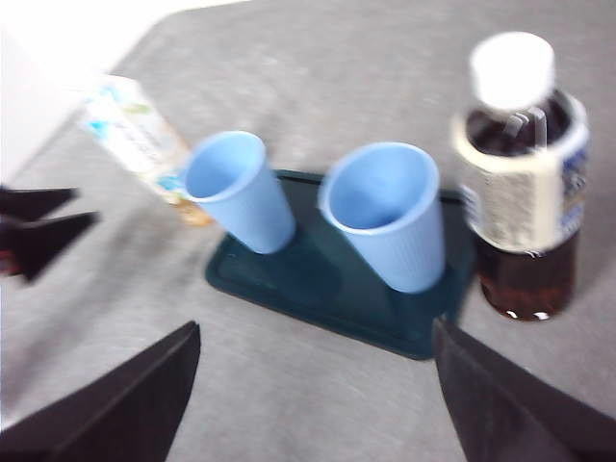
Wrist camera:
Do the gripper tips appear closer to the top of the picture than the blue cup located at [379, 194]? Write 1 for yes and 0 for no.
0.
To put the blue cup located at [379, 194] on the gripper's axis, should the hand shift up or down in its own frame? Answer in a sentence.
In the tool frame, the vertical direction toward the blue cup located at [379, 194] is down.
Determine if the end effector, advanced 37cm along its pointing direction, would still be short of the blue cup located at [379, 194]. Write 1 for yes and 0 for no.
0
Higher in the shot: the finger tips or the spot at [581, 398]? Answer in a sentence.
In the shot, the finger tips appear higher than the spot at [581, 398].
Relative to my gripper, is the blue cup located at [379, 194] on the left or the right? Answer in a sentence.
Compared with the jaws, the blue cup located at [379, 194] is off to the right.
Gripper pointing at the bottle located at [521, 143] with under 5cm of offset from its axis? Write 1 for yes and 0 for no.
0
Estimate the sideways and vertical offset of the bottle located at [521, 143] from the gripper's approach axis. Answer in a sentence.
To center the bottle located at [521, 143] on the tool axis, the gripper moves 9.5cm to the right and 3.6cm up.
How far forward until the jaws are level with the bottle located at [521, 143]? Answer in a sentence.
The forward offset of the bottle located at [521, 143] from the gripper's fingertips along the approach axis is 9.9cm.
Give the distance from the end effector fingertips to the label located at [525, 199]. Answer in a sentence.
The label located at [525, 199] is located 14.8cm from the end effector's fingertips.
